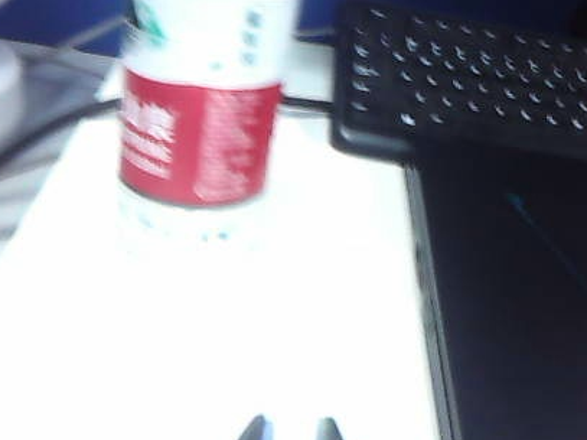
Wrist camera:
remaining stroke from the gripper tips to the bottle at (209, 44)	0.16 metres
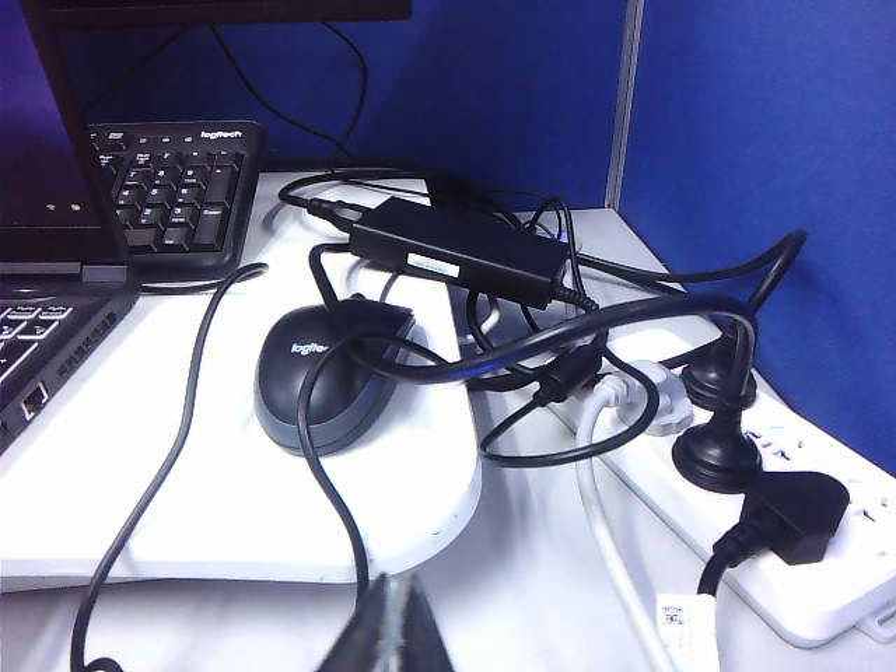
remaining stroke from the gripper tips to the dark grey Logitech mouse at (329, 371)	0.15 metres
